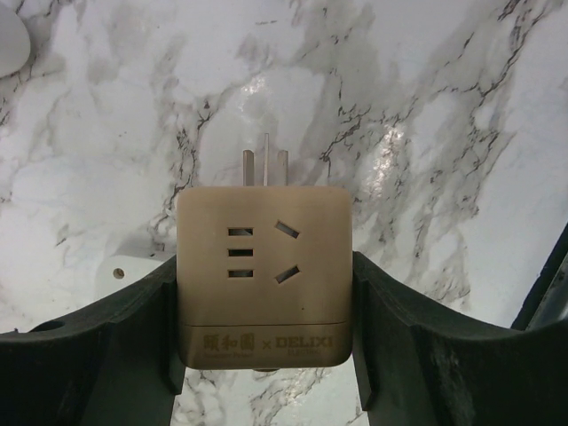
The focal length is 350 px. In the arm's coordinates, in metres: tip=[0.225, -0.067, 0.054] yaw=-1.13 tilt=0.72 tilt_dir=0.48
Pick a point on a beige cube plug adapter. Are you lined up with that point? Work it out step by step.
Beige cube plug adapter: at (263, 266)
Spot straight below the gripper: (272, 260)
Offset right in the picture ≈ 0.001 m
Offset up in the picture ≈ 0.011 m
Picture right, in the arm's axes = (cos(yaw), sin(yaw)) = (cos(-1.13), sin(-1.13)) = (0.427, -0.904)
Picture up, in the arm's axes = (-sin(yaw), cos(yaw)) = (0.904, 0.427)
Move = offset right · picture right + offset up · picture up = 0.001 · (0.427, -0.904) + 0.011 · (0.904, 0.427) = (0.010, 0.004) m
Target = tip + move = (0.225, -0.067) + (0.010, 0.004) = (0.235, -0.063) m
Distance to move = √(0.010² + 0.004²) = 0.011 m
Lined up (within 0.02 m)? 0.011 < 0.02, so yes
